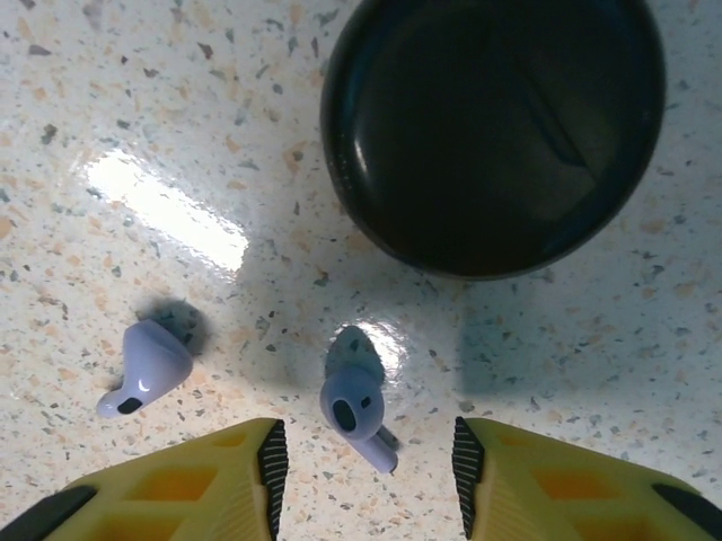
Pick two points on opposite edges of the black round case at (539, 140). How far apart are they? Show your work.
True size: about 4.7 cm
Edges: (323, 140), (657, 140)
Size in pixels = 657 - 323 = 334 px
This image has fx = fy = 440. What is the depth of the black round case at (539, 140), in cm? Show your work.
Depth = focal length * true size / size in pixels = 440 * 4.7 / 334 = 6.2 cm
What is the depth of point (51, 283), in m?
0.096
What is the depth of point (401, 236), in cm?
6.8
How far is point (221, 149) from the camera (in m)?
0.082
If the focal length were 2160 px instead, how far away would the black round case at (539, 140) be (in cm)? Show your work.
Depth = focal length * true size / size in pixels = 2160 * 4.7 / 334 = 30.4 cm
